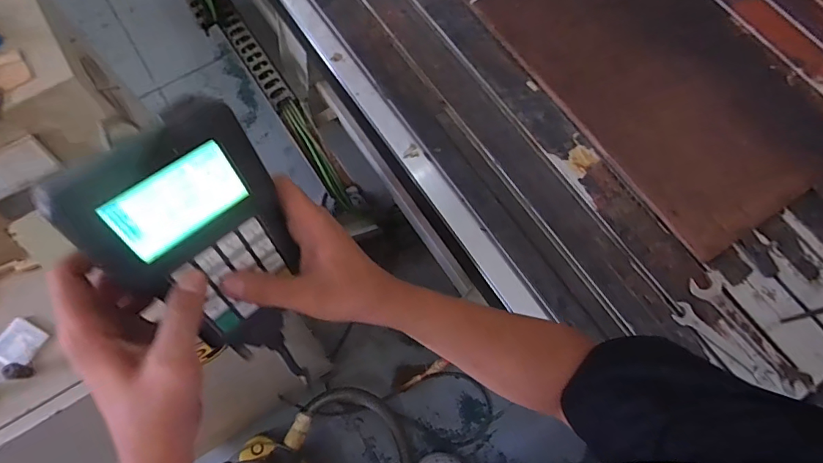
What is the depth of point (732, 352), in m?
0.796
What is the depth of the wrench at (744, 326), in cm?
80.1
